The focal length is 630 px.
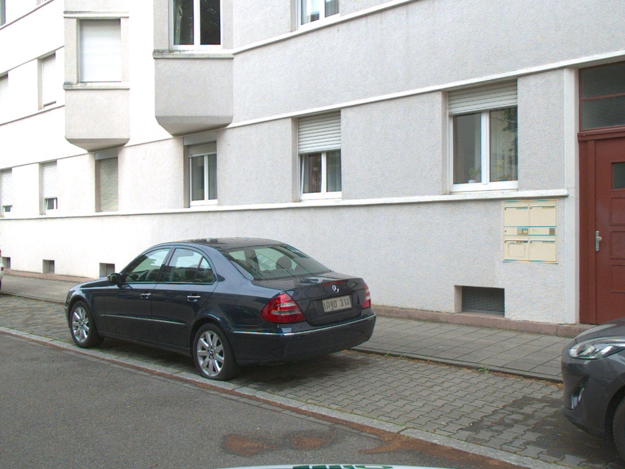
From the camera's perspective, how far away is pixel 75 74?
15.5 m

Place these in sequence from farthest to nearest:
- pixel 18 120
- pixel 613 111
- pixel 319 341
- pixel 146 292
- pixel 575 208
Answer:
pixel 18 120 > pixel 613 111 > pixel 575 208 > pixel 146 292 > pixel 319 341

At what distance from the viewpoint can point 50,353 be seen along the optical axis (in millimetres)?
8511

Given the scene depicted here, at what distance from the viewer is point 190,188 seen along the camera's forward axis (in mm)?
14075

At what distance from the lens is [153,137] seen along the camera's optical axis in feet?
48.6

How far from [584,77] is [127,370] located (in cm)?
681

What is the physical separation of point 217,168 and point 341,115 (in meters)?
3.43

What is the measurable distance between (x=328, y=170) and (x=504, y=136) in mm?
3312

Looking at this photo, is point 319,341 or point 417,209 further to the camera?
point 417,209

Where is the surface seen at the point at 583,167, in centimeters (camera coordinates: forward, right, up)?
(833, 358, 84)

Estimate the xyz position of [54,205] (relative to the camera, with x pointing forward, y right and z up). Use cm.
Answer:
(1927, -790, 85)

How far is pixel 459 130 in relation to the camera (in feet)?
33.3

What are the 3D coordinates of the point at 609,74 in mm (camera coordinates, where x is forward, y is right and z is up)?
(9301, 4378, 2241)

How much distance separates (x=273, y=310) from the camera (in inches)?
248

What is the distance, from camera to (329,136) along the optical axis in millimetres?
11243

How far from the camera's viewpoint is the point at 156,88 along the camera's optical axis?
12.7m

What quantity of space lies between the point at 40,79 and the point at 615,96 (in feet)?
56.2

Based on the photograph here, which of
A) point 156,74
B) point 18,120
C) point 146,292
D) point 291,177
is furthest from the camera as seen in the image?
point 18,120

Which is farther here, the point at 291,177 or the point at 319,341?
the point at 291,177

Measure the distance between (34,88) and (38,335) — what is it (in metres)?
12.5

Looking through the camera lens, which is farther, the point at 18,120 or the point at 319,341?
the point at 18,120

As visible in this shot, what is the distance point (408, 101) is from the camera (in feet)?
32.6

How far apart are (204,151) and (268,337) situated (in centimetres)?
816
